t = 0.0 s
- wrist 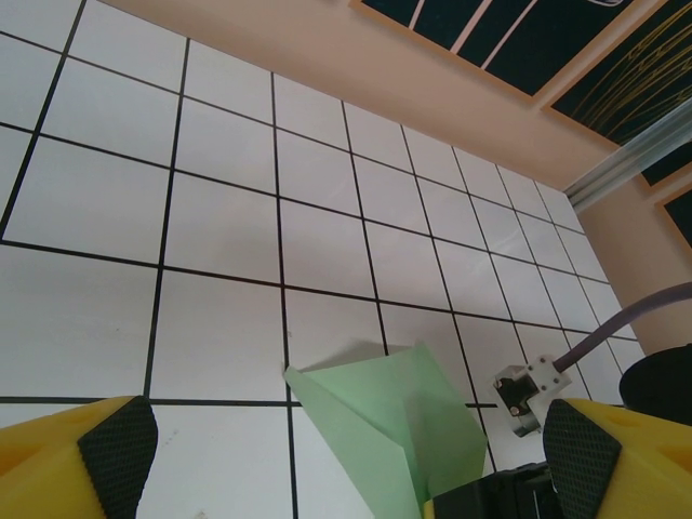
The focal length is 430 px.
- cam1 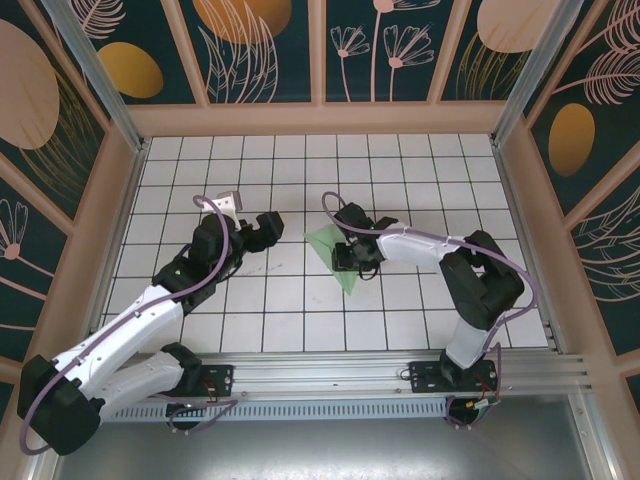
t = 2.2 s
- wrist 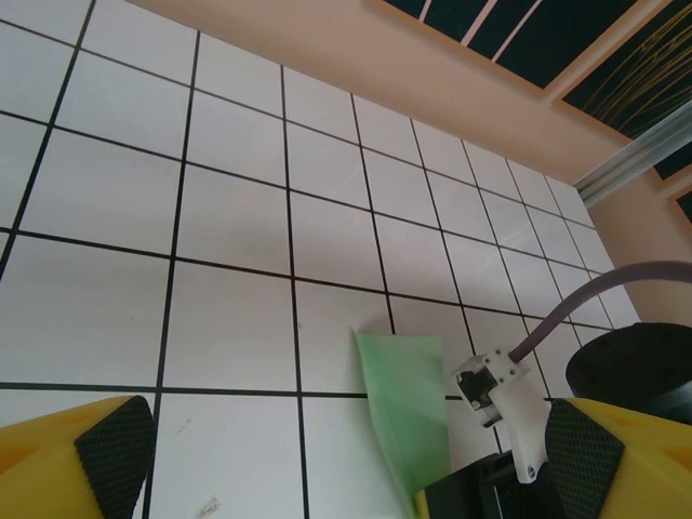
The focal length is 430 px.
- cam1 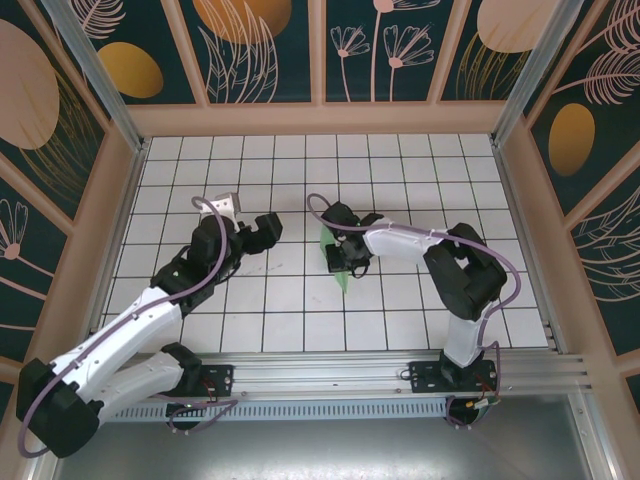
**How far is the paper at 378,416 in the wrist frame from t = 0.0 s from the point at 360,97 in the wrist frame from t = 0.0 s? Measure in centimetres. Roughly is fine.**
43

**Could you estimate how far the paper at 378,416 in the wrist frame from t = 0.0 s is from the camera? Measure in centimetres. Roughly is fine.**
35

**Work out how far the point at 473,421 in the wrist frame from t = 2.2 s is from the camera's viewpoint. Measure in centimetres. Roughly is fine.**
39

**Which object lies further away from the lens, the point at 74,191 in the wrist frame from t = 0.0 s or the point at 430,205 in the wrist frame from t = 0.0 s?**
point at 430,205 in the wrist frame from t = 0.0 s

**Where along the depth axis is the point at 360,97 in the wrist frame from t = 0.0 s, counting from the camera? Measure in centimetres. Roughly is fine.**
59

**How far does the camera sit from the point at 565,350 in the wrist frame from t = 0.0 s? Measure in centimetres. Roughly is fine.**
54

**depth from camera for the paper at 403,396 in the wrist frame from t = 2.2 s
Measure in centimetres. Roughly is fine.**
37

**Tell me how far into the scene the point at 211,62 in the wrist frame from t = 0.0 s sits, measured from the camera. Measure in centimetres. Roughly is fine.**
47

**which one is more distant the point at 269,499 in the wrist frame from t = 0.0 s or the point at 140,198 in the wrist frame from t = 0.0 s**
point at 140,198 in the wrist frame from t = 0.0 s

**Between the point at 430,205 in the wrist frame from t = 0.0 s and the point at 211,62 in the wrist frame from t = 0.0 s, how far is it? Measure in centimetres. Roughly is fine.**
31

